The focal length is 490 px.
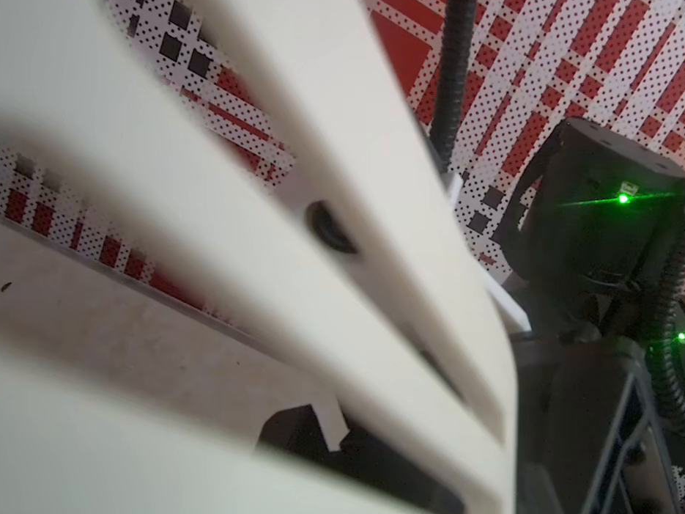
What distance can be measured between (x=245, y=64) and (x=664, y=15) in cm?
53.0

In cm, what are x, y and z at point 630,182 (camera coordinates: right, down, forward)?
(10.8, -2.6, 16.6)

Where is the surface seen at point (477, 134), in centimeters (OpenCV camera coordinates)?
(14.4, -12.3, 51.0)

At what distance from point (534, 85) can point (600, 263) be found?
1.147ft

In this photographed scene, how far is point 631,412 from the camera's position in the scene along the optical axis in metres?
0.113

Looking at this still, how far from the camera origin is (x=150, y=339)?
1.919 ft

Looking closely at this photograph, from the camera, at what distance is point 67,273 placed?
2.018 ft

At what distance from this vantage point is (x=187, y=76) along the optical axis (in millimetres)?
582

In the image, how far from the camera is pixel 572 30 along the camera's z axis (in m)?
0.440

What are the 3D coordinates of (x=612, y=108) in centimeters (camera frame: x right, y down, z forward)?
(27.8, -14.5, 45.5)

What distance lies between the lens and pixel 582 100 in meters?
0.462

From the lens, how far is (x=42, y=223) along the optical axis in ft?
2.333

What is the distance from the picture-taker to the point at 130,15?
0.571 m

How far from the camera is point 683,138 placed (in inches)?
17.51

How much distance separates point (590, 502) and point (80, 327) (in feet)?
1.798
